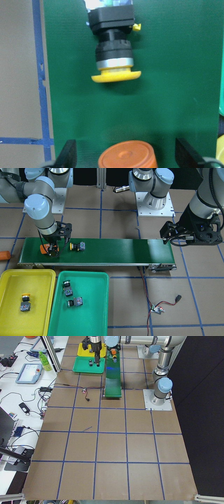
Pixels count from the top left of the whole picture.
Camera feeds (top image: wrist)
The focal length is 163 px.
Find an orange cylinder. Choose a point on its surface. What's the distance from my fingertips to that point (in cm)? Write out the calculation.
Where the fingertips would meet: at (124, 142), depth ≈ 16.0 cm
Orange cylinder: at (126, 155), depth ≈ 13.3 cm
Ahead = object depth − fingertip depth = 13.3 − 16.0 = -2.7 cm
Right of the fingertips ≈ 0.0 cm
Down from the fingertips ≈ 0.1 cm
Distance = √(ahead² + right² + down²) = √((-2.7)² + 0.0² + 0.1²) = 2.7 cm
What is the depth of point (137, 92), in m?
0.144
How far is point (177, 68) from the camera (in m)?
0.139
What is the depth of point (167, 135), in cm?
14.8
